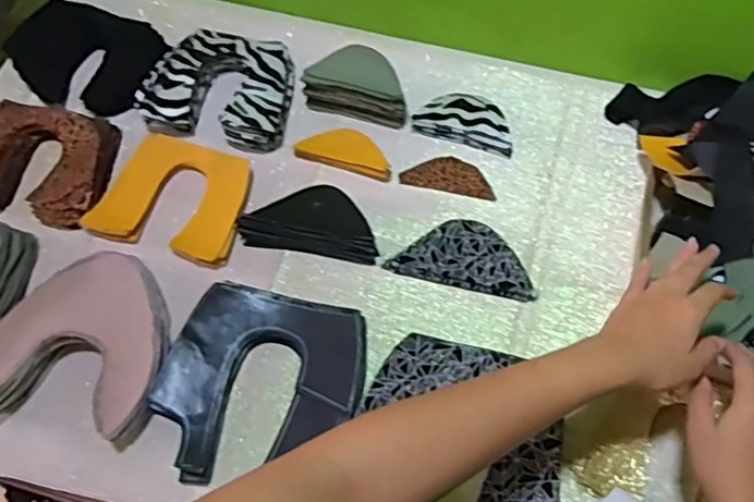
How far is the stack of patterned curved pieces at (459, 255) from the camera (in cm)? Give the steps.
Endpoints: (385, 261), (536, 295)
Actual size: about 16.4 cm
Apparent size = sqrt((536 - 385)^2 + (295 - 261)^2) = 155 px
Focal length: about 640 px
Distance = focal length * actual size / apparent size = 640 * 16.4 / 155 = 67.7 cm
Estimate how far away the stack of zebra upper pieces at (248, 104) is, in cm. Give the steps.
Endpoints: (141, 82), (289, 115)
Actual size: about 17.4 cm
Apparent size = sqrt((289 - 141)^2 + (115 - 82)^2) = 152 px
Distance = focal length * actual size / apparent size = 640 * 17.4 / 152 = 73.3 cm
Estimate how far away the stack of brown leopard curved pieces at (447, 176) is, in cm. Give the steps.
Endpoints: (399, 174), (494, 192)
Actual size: about 10.9 cm
Apparent size = sqrt((494 - 399)^2 + (192 - 174)^2) = 97 px
Distance = focal length * actual size / apparent size = 640 * 10.9 / 97 = 71.9 cm
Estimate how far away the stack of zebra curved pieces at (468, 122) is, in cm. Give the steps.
Endpoints: (411, 115), (512, 142)
Actual size: about 12.0 cm
Apparent size = sqrt((512 - 411)^2 + (142 - 115)^2) = 105 px
Distance = focal length * actual size / apparent size = 640 * 12.0 / 105 = 73.1 cm
